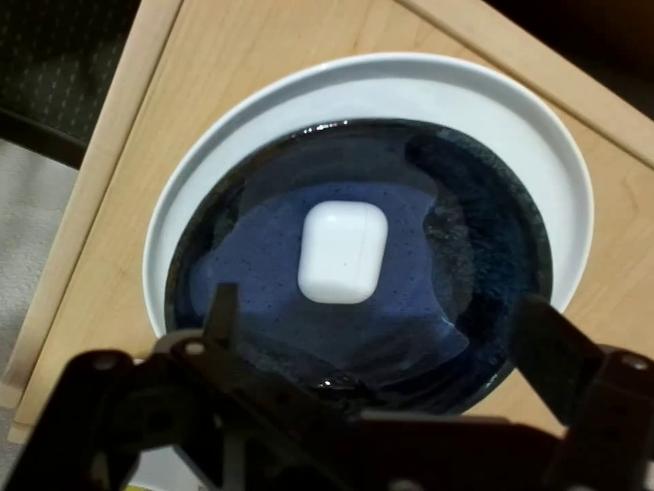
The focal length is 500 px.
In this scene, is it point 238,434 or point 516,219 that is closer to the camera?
point 238,434

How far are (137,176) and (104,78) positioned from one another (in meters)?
0.766

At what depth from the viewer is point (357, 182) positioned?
0.842 ft

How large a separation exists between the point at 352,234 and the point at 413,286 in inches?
2.29

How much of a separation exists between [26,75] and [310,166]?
87.6 centimetres

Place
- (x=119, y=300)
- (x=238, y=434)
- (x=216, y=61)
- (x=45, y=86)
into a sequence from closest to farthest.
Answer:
(x=238, y=434)
(x=216, y=61)
(x=119, y=300)
(x=45, y=86)

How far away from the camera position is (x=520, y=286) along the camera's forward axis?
26.5 cm

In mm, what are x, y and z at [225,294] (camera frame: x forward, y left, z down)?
(142, 29, 14)

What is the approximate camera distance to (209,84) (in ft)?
0.799

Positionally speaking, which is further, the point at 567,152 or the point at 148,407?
the point at 567,152

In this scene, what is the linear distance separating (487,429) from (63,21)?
99.5 centimetres

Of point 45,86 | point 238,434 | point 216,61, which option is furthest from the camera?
point 45,86

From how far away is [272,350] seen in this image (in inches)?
11.96

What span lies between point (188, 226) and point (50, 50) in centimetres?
81.6

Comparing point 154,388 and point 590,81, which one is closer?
point 154,388

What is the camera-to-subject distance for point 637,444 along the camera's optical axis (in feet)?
0.288

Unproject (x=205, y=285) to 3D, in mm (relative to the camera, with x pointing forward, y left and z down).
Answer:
(277, 69, 22)

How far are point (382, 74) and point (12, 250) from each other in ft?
2.064

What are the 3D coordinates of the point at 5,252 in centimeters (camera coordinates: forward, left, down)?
(64.9, 43.6, 1.0)

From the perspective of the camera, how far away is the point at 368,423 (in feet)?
0.281

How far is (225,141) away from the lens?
246mm

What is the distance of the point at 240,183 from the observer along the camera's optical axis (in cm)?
24.7

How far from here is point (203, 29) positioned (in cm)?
23.1
